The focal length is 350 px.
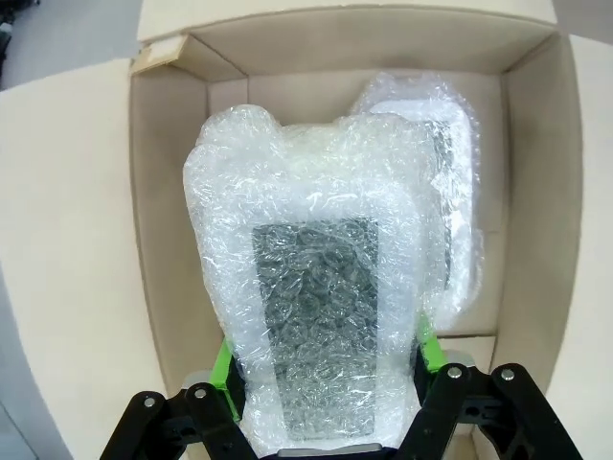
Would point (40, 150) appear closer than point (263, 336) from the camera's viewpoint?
No

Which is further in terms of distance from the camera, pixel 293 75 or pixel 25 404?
pixel 25 404

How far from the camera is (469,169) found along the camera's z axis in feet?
0.634

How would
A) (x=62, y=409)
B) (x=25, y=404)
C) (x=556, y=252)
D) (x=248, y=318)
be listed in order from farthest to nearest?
(x=25, y=404) → (x=62, y=409) → (x=556, y=252) → (x=248, y=318)

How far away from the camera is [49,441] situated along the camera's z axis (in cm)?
44.1

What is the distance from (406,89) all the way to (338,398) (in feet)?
0.566

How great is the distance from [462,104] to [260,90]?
0.151 m

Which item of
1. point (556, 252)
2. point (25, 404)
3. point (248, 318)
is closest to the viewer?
point (248, 318)

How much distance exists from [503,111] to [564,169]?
85 mm

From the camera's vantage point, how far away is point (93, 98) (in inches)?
6.83

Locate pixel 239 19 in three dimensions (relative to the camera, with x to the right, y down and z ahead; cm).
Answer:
(-3.0, -11.1, 15.1)

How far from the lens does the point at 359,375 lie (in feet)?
0.407

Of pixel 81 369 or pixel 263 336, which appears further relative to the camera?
pixel 81 369

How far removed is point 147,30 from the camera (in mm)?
156

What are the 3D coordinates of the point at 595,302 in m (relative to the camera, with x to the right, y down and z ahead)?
(0.192, 0.042, 0.163)

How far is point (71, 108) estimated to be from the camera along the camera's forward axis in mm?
174

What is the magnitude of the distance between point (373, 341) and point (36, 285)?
0.759ft

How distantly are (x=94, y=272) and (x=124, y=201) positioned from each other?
54mm

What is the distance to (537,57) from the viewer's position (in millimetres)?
164

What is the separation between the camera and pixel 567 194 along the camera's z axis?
16.2cm

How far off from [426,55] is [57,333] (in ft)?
1.072

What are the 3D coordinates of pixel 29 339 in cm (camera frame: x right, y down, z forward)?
(-21.6, 8.2, 20.9)

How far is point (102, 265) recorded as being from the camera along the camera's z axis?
0.197 metres
